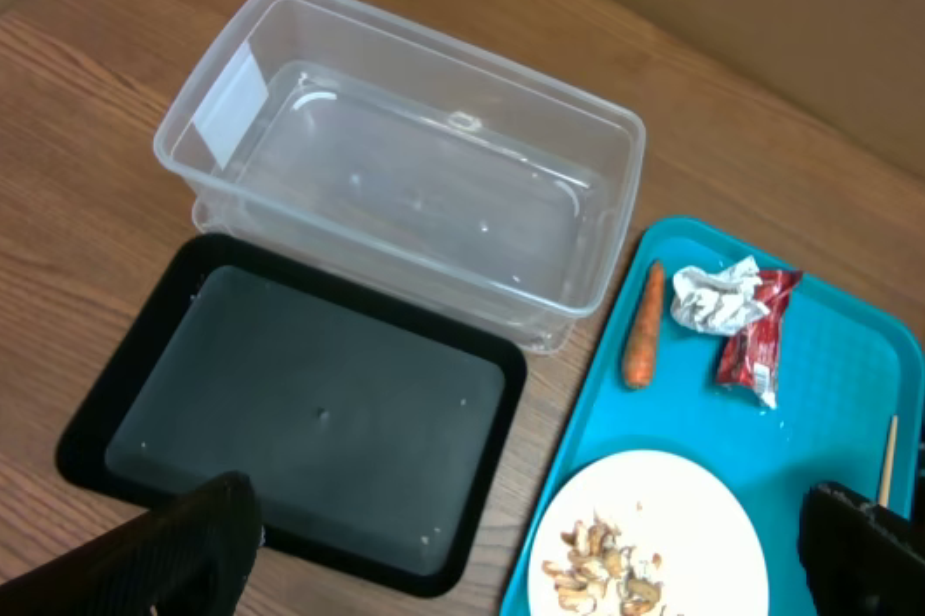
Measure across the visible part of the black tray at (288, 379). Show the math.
True span: about 27.4 cm
Opposite edges: (117, 349), (492, 471)
Apparent span = sqrt((492 - 117)^2 + (471 - 349)^2) = 394 px
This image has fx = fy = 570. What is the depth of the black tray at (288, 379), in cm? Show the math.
Distance from the camera = focal length * true span / apparent span = 570 * 27.4 / 394 = 39.6 cm
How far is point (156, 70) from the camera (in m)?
0.483
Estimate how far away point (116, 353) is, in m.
0.378
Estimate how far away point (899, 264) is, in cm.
60.3
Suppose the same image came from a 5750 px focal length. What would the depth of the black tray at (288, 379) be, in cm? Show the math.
Distance from the camera = focal length * true span / apparent span = 5750 * 27.4 / 394 = 399.9 cm
